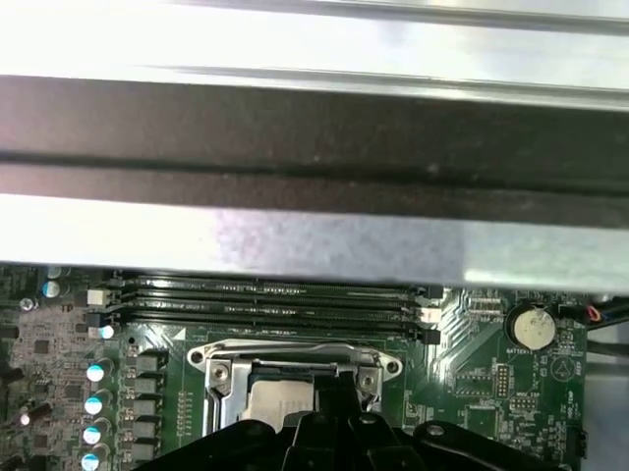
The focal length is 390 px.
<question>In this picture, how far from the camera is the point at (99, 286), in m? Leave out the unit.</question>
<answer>0.170</answer>
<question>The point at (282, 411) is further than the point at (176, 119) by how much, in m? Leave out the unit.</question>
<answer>0.141</answer>
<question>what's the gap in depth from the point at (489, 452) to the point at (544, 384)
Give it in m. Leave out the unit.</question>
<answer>0.094</answer>
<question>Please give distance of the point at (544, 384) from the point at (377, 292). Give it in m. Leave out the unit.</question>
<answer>0.095</answer>
